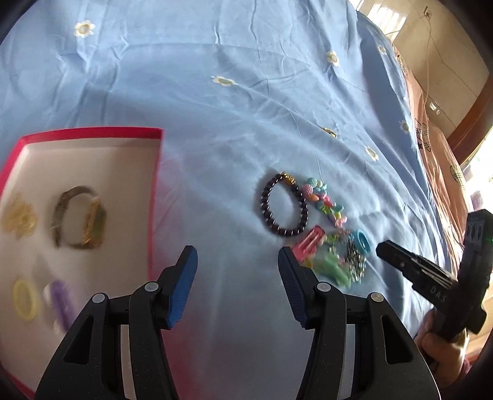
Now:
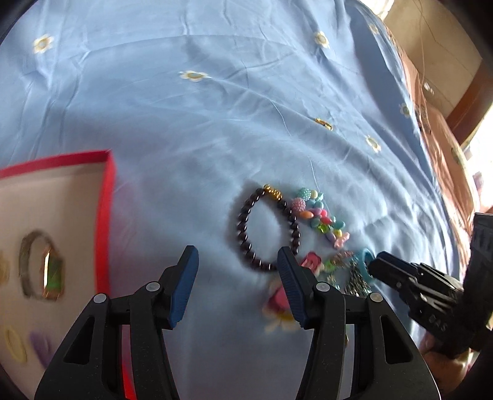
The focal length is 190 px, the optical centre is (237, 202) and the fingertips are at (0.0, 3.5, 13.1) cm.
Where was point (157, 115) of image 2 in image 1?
[197, 109]
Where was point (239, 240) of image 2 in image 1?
[262, 209]
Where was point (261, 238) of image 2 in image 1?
[279, 211]
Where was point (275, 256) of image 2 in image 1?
[289, 225]
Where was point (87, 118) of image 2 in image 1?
[132, 103]
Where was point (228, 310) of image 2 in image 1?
[253, 262]
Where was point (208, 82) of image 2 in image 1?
[237, 88]
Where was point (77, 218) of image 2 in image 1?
[125, 181]
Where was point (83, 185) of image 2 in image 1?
[132, 155]
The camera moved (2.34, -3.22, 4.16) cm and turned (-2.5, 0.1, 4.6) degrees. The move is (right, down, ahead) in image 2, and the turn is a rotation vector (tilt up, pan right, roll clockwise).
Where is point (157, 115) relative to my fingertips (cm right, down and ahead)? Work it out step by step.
In image 1: (197, 109)
Lens distortion: too large to triangulate
Depth by eye ≈ 17.9 cm
Right of the camera ≈ -8.8 cm
Down from the camera ≈ -9.5 cm
Offset = (right, down, depth) − fingertips = (-8.8, -9.5, 17.9) − (0.0, 3.5, 13.1) = (-8.8, -13.0, 4.8) cm
Between the fingers? no
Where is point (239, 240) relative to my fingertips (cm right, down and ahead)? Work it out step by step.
In image 1: (262, 209)
Lens distortion: small
Corrected for the turn = (262, 209) rotated by (2.5, -0.1, -4.6) degrees = (262, 199)
Parallax in y = 199 − 240 = -41 px
Pixels from centre = 199 − 202 = -3 px
Depth = (focal length × move down − pixels from centre × move ahead) / parallax = (190 × (-3.22) − (-3) × 4.16) / (-41) = (-611.8 − (-12.48)) / (-41) = -599.32 / (-41) = 14.6 cm
Right of the camera = (x − centre x) × depth / focal length = (239 − 237) × 14.6 / 190 = 0.2 cm
Down from the camera = (y − centre y) × depth / focal length = (240 − 202) × 14.6 / 190 = 2.9 cm
Offset = (right, down, depth) − fingertips = (0.2, 2.9, 14.6) − (0.0, 3.5, 13.1) = (0.2, -0.6, 1.5) cm
Between the fingers? no
